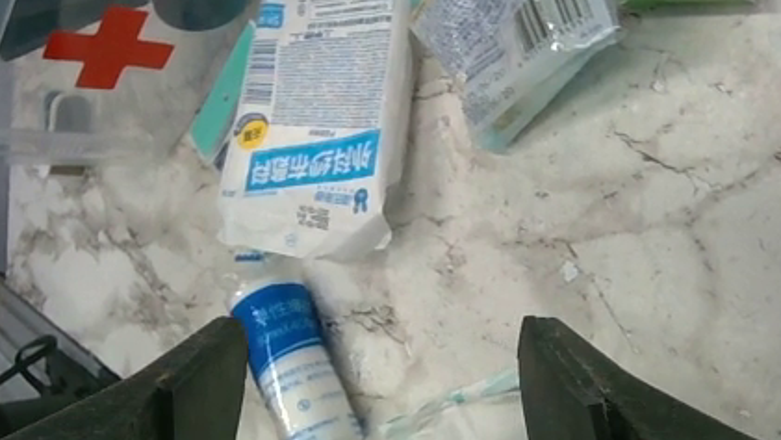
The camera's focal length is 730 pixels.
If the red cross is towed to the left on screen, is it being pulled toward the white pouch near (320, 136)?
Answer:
no
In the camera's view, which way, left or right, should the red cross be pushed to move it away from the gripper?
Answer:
left
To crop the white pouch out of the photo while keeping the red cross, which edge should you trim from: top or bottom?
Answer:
bottom
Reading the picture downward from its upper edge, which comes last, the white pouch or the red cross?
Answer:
the white pouch
